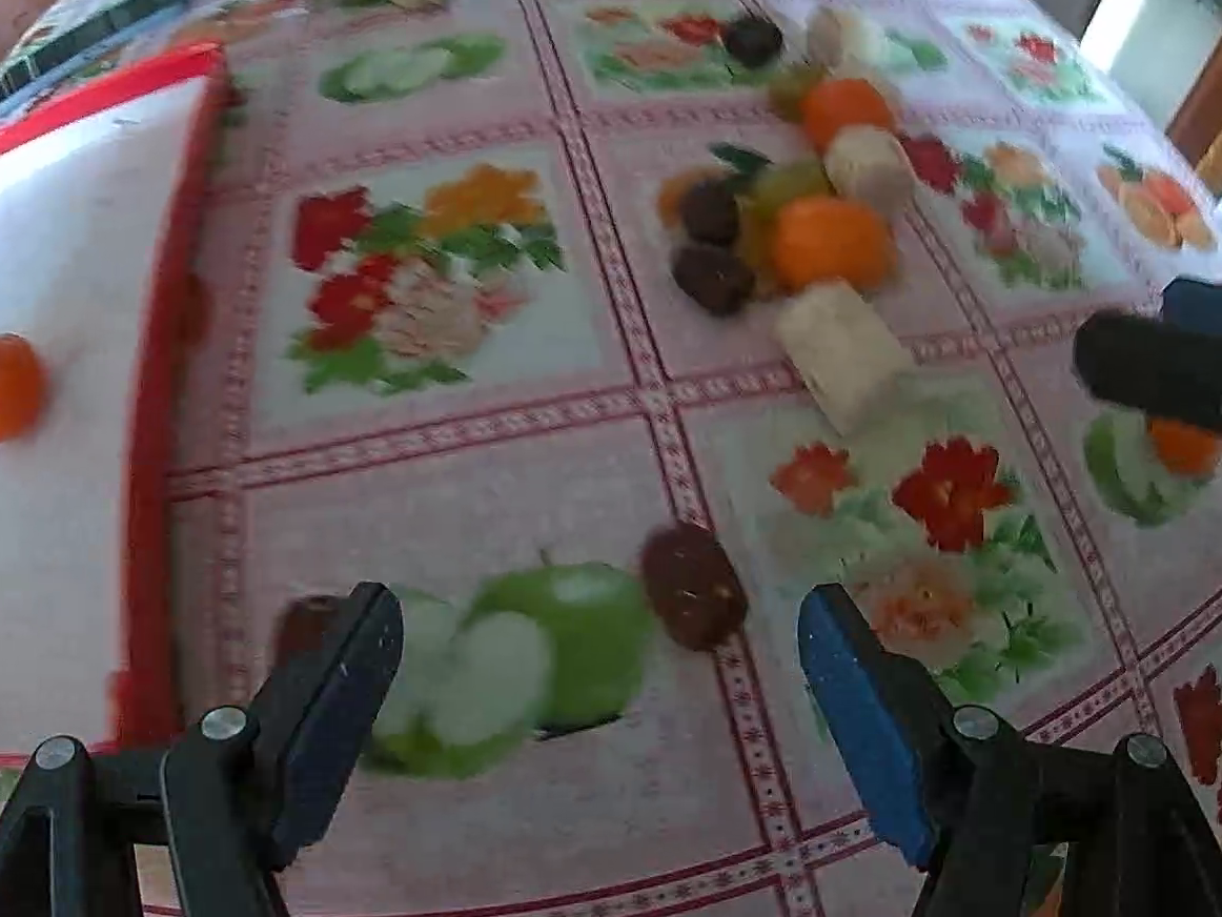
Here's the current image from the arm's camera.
**Question:** The red-rimmed tray near (162, 340) stays where it is. Does the dark brown fruit near (695, 587) need to be moved left or right to reach it?
**Answer:** left

**Question:** To place the red-rimmed tray near (162, 340) at the dark brown fruit near (695, 587), would a person move it down or up in the picture?
**Answer:** down

**Question:** Is the dark brown fruit near (695, 587) small enough across to fit between gripper fingers set to 0.9 centimetres?
**Answer:** no

